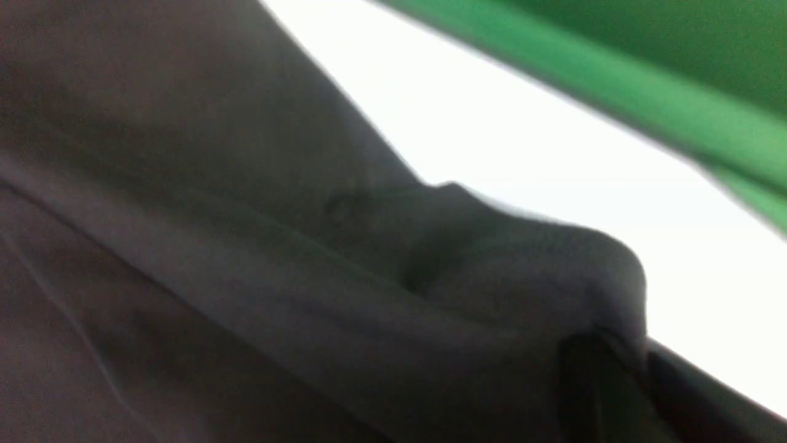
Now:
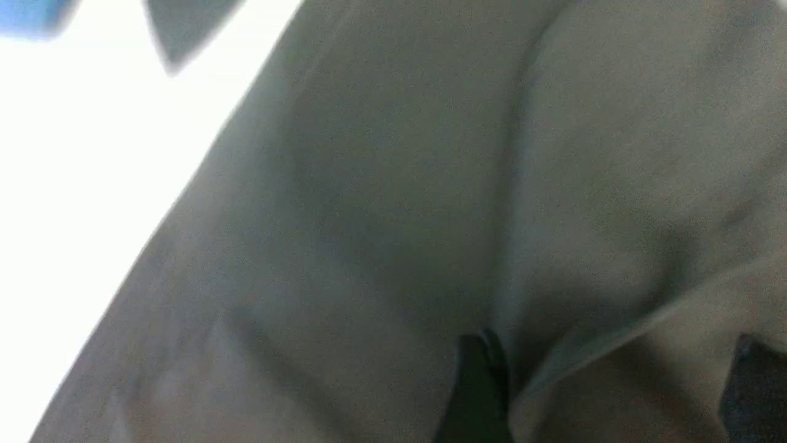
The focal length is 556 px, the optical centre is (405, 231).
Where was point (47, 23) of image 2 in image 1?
out of view
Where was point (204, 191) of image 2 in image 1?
out of view
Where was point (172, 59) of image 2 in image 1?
out of view
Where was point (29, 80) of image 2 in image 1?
out of view
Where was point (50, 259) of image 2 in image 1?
out of view
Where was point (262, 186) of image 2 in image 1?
out of view
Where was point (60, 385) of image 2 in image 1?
out of view
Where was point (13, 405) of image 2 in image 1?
out of view
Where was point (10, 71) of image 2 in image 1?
out of view
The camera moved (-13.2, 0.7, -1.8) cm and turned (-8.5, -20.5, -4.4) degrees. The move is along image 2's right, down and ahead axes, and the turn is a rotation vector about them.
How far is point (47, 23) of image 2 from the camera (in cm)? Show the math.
In image 1: out of view, so can't triangulate
Depth by eye ≈ 34.2 cm
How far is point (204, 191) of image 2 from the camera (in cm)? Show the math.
In image 1: out of view, so can't triangulate
Depth by eye ≈ 27.6 cm
